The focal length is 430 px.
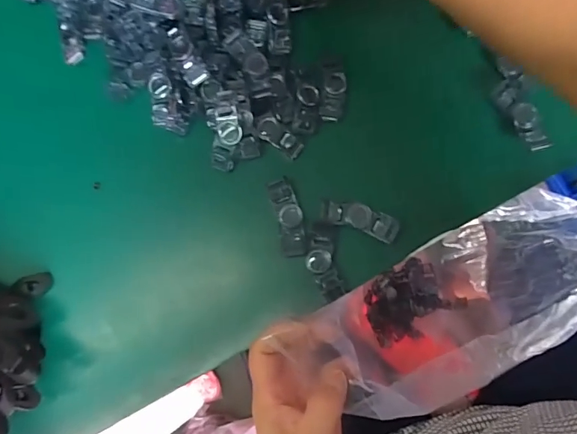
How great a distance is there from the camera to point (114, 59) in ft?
1.139

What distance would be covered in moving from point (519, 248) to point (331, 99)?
12.04 inches

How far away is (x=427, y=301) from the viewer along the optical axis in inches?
22.76

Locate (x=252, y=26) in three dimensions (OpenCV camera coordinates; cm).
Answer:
(-3.0, -15.7, 35.1)

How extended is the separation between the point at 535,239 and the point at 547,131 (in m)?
0.192

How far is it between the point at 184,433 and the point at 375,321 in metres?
0.639

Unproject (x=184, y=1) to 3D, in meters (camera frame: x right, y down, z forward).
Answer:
(-0.086, -0.176, 0.350)

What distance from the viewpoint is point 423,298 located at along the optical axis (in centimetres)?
58.4

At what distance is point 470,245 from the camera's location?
0.535m

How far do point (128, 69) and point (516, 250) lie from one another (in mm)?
451

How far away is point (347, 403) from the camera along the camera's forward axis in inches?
11.53

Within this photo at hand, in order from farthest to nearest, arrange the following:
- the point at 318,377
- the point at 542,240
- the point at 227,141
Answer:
1. the point at 542,240
2. the point at 227,141
3. the point at 318,377

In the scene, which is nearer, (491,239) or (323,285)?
(323,285)

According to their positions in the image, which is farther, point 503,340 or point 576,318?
point 576,318

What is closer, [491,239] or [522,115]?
[522,115]

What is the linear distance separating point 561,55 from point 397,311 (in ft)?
1.348

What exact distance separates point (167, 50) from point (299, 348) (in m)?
0.251

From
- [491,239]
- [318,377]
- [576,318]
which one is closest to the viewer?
[318,377]

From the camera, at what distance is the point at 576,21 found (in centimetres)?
21.6

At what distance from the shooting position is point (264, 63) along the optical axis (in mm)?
338

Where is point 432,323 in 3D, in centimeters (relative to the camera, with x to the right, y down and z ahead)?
(19.0, 14.0, 56.2)

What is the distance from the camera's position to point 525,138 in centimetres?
32.8

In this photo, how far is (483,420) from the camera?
1.167 feet
